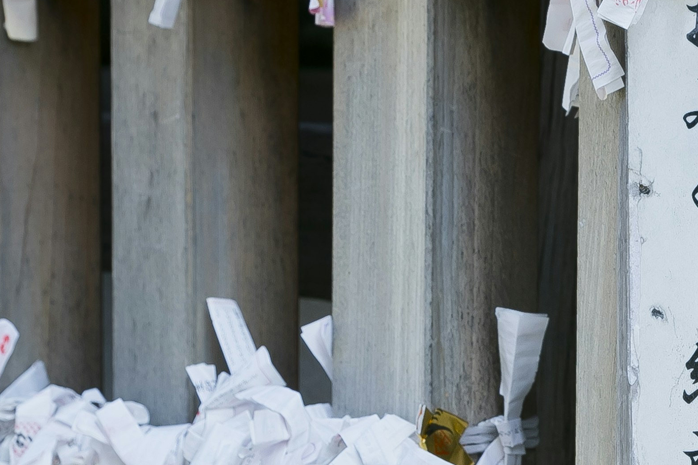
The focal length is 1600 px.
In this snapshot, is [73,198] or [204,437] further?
[73,198]

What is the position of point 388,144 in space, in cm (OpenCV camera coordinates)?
(3, -6, 116)

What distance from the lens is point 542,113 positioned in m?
1.48

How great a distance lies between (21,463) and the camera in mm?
1326

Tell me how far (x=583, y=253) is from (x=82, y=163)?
658 millimetres

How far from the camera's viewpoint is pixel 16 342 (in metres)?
1.44

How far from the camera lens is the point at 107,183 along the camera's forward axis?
267 centimetres

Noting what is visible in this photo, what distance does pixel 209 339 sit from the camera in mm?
1325

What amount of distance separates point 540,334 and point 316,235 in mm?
1058

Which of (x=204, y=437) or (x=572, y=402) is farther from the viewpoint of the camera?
(x=572, y=402)

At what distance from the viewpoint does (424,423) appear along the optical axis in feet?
3.78

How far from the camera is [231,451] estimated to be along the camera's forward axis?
1.19 metres

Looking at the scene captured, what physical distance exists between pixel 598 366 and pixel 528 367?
0.16 m

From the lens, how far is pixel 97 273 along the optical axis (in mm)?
1545

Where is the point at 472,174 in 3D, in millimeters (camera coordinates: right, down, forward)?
(90, -42, 1164)

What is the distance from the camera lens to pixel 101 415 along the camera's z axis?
128 cm

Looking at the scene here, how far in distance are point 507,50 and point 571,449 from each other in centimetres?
44

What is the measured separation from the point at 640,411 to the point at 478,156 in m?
0.30

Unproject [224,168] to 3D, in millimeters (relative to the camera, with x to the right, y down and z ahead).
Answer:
(-102, -53, 1320)

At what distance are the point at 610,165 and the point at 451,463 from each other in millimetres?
280
